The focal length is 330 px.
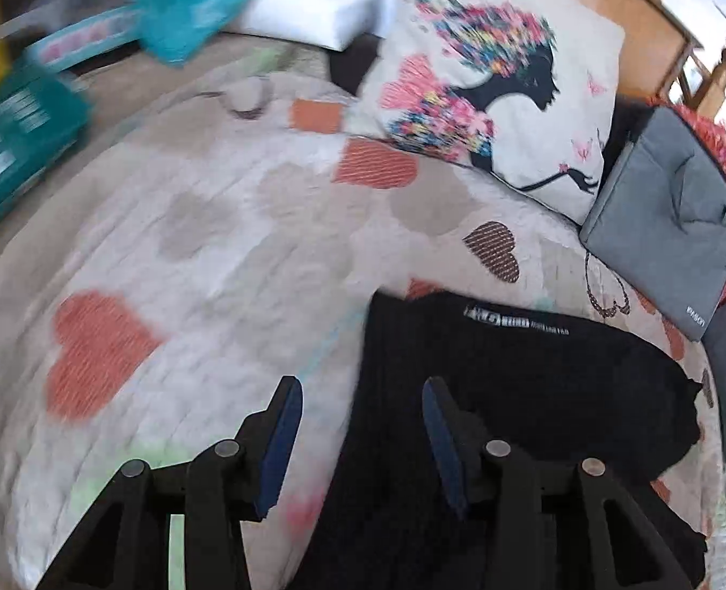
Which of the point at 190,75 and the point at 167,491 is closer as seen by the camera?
the point at 167,491

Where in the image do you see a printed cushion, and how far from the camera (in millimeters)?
(493, 96), 320 millimeters

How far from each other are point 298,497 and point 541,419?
0.618 feet

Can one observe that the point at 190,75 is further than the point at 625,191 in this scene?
No

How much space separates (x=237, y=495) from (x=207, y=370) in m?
0.143

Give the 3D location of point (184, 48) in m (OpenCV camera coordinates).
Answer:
(-0.226, -0.314, 0.284)

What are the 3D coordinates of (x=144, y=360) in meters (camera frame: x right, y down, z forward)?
(-0.138, 0.041, 0.173)

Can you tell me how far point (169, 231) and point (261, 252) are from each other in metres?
0.078

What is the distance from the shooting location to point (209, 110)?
26.6 cm

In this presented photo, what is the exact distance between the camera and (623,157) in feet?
1.082

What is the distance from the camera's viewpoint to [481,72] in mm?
308

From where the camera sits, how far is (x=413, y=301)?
262 mm

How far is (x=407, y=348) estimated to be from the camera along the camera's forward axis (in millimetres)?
232

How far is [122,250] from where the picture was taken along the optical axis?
0.197 m

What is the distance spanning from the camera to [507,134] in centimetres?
34.0

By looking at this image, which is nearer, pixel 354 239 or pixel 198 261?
pixel 198 261

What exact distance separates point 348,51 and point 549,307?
475 mm

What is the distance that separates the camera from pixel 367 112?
36.4cm

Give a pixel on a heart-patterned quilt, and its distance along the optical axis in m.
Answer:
[192,270], 0.218 m
